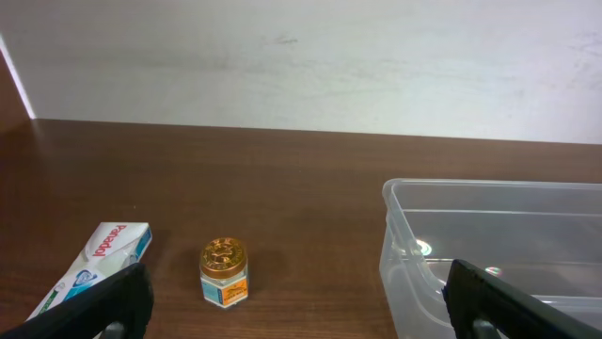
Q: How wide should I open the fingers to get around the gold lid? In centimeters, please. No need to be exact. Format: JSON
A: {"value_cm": 4}
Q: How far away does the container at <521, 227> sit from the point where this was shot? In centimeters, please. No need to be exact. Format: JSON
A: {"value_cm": 31}
